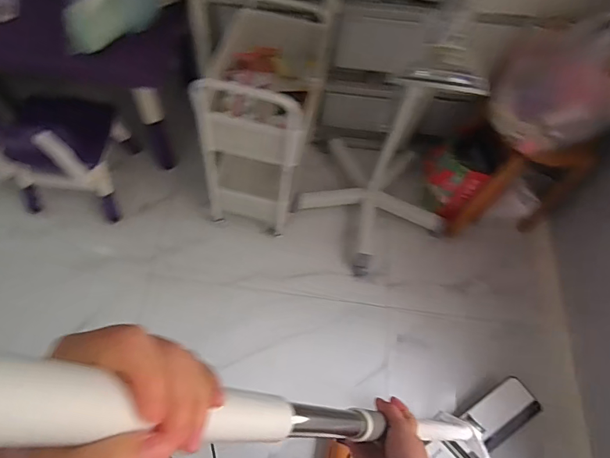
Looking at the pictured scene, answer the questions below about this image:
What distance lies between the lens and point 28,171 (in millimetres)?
1285

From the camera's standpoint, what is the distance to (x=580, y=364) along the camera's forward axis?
49.58 inches

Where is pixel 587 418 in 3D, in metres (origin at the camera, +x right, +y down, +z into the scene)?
(0.775, 0.525, 1.208)

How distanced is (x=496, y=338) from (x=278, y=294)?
714 mm

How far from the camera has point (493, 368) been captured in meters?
1.339

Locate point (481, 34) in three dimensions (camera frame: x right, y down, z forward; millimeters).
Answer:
(456, -507, 1153)

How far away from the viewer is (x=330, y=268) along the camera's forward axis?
146.8 centimetres

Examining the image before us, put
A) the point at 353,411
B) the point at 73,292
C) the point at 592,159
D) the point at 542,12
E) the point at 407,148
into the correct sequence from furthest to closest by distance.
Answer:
the point at 407,148 > the point at 73,292 > the point at 592,159 > the point at 542,12 > the point at 353,411

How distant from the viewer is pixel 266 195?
4.598ft

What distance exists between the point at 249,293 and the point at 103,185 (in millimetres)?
603

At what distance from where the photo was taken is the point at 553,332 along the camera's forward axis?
4.483ft

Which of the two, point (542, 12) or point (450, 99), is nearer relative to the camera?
point (542, 12)

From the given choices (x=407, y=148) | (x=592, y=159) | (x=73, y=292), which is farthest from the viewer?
(x=407, y=148)

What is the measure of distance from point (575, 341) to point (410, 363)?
477 millimetres

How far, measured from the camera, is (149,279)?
4.250 ft

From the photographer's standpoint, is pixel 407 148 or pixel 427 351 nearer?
pixel 427 351

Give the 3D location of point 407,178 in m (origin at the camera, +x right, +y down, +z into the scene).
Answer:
(0.393, -0.192, 1.673)

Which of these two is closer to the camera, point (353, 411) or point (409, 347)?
point (353, 411)

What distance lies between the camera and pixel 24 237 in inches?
57.63

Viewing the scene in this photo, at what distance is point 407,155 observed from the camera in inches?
63.89

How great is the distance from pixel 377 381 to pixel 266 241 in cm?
58.3

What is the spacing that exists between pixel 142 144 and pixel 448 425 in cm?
129.7

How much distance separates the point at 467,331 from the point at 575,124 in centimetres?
67.1
